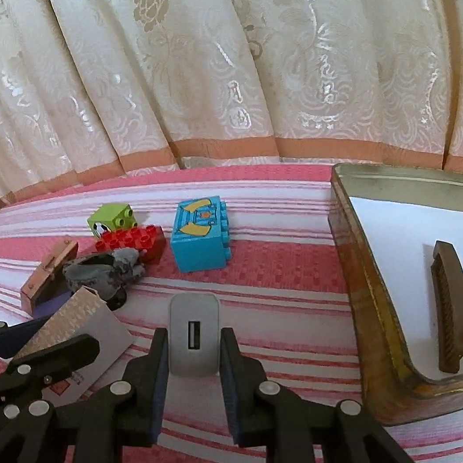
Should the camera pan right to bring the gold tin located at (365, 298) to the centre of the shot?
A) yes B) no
A)

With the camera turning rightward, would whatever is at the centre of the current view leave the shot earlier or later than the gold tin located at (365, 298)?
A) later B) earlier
B)

